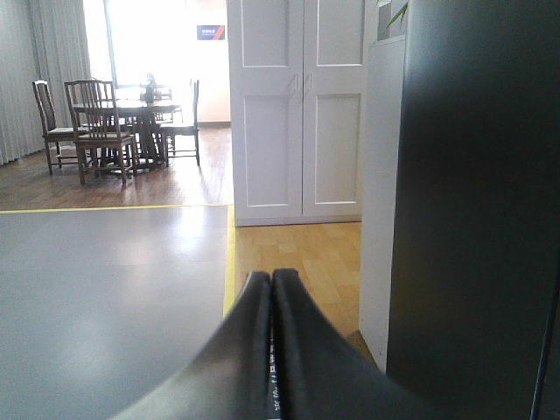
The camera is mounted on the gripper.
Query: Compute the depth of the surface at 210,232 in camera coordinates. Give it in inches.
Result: The camera sees the surface at 210,232 at a depth of 102.6 inches.
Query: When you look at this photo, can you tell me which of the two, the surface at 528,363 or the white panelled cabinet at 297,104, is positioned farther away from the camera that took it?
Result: Of the surface at 528,363 and the white panelled cabinet at 297,104, the one farther from the camera is the white panelled cabinet at 297,104.
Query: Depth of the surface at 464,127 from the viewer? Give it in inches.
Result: The z-distance from the camera to the surface at 464,127 is 29.8 inches.
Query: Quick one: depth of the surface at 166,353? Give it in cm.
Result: Measured from the camera, the surface at 166,353 is 157.7 centimeters away.
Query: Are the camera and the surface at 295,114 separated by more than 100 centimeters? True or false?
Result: true
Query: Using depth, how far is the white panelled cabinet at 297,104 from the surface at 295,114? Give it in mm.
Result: Going straight from the white panelled cabinet at 297,104 to the surface at 295,114 covers 55 millimeters.
